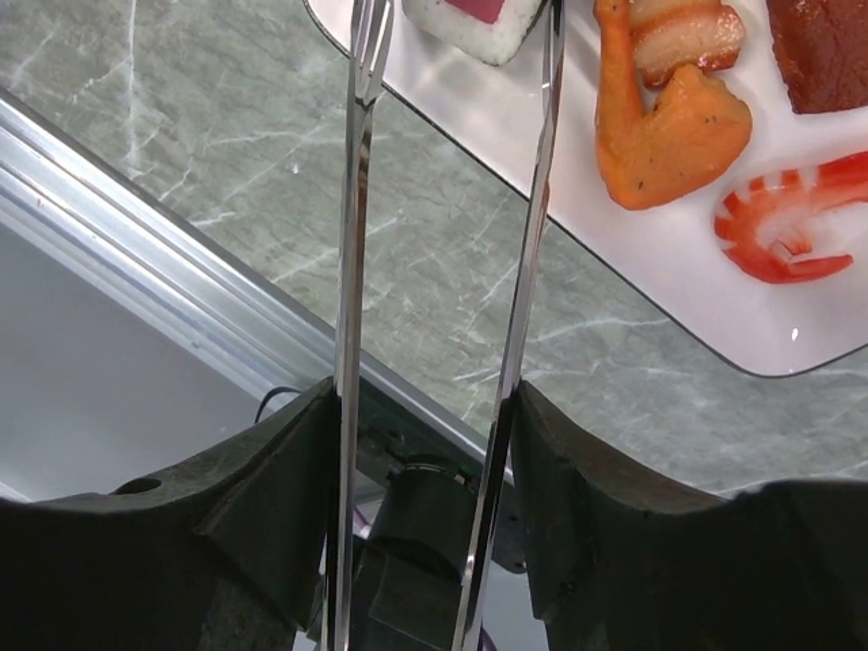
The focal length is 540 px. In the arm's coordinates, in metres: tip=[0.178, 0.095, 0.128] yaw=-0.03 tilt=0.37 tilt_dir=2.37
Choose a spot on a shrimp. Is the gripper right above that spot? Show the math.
Shrimp: pixel (761, 220)
Where the gripper would land: (507, 212)
Error right in the picture ~ 0.098 m
Error up in the picture ~ 0.018 m
Picture right, in the arm's axes = (cos(yaw), sin(yaw)) = (cos(-0.03), sin(-0.03)) = (1.000, -0.030)
Picture up, in the arm's axes = (-sin(yaw), cos(yaw)) = (0.030, 1.000)
Move = error right * picture right + error up * picture up = 0.098 * (1.000, -0.030) + 0.018 * (0.030, 1.000) = (0.099, 0.015) m
Target = tip + move = (0.178, 0.095) + (0.099, 0.015) = (0.277, 0.110) m
Length of the move = sqrt(0.099**2 + 0.015**2) = 0.100 m
Lined up (within 0.02 m)? 0.100 >= 0.02, so no
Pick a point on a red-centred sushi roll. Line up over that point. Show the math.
Red-centred sushi roll: pixel (490, 30)
Where the gripper would land: (507, 212)
Error right in the picture ~ -0.003 m
Error up in the picture ~ 0.078 m
Picture right, in the arm's axes = (cos(yaw), sin(yaw)) = (cos(-0.03), sin(-0.03)) = (1.000, -0.030)
Picture up, in the arm's axes = (-sin(yaw), cos(yaw)) = (0.030, 1.000)
Move = error right * picture right + error up * picture up = -0.003 * (1.000, -0.030) + 0.078 * (0.030, 1.000) = (-0.001, 0.078) m
Target = tip + move = (0.178, 0.095) + (-0.001, 0.078) = (0.177, 0.173) m
Length of the move = sqrt((-0.001)**2 + 0.078**2) = 0.078 m
Already lined up (within 0.02 m)? 0.078 >= 0.02, so no
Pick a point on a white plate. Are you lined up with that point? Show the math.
White plate: pixel (769, 328)
Where the gripper would land: (507, 212)
Error right in the picture ~ 0.115 m
Error up in the picture ~ -0.028 m
Picture right, in the arm's axes = (cos(yaw), sin(yaw)) = (cos(-0.03), sin(-0.03)) = (1.000, -0.030)
Picture up, in the arm's axes = (-sin(yaw), cos(yaw)) = (0.030, 1.000)
Move = error right * picture right + error up * picture up = 0.115 * (1.000, -0.030) + (-0.028) * (0.030, 1.000) = (0.114, -0.031) m
Target = tip + move = (0.178, 0.095) + (0.114, -0.031) = (0.292, 0.064) m
Length of the move = sqrt(0.114**2 + (-0.031)**2) = 0.118 m
Lined up (within 0.02 m)? 0.118 >= 0.02, so no
